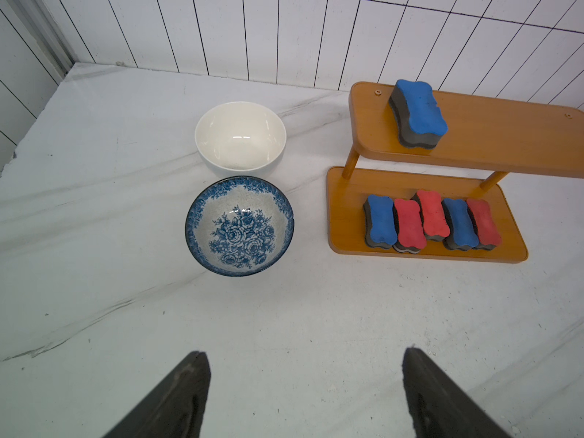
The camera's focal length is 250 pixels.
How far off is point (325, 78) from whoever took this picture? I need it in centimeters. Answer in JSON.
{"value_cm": 49.7}
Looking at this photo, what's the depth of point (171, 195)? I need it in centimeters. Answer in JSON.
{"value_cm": 34.6}
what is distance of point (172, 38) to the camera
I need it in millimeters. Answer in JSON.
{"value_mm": 445}
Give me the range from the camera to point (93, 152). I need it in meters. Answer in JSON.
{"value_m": 0.366}
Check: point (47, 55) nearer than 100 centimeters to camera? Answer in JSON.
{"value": true}
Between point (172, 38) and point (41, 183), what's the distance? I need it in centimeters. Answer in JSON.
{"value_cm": 30.4}
